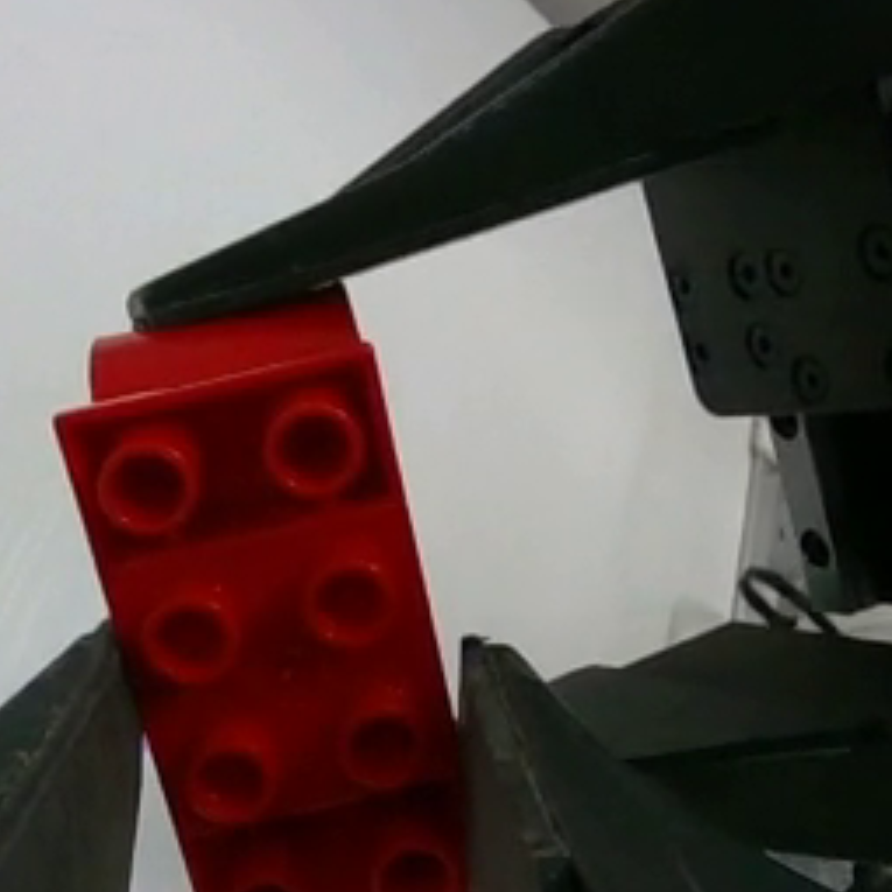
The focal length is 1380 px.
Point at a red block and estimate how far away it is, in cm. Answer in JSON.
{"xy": [232, 466], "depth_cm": 13.4}
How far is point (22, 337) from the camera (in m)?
0.419
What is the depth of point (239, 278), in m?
0.162
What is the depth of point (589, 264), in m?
0.637
